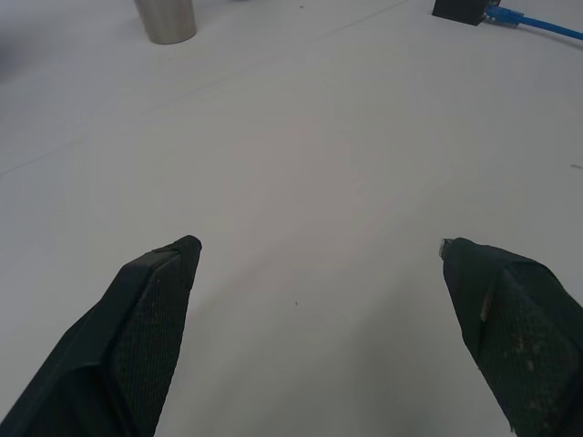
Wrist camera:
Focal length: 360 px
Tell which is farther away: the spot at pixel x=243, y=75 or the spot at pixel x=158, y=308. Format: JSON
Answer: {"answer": "spot at pixel x=243, y=75"}
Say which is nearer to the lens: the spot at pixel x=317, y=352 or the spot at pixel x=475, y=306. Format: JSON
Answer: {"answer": "spot at pixel x=475, y=306"}
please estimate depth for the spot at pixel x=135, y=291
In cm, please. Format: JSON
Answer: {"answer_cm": 6.7}
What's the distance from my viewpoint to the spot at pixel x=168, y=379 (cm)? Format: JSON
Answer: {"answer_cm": 7.7}
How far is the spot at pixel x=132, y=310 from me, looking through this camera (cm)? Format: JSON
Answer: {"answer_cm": 6.4}
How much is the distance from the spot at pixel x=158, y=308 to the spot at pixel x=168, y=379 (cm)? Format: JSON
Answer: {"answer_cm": 1.7}
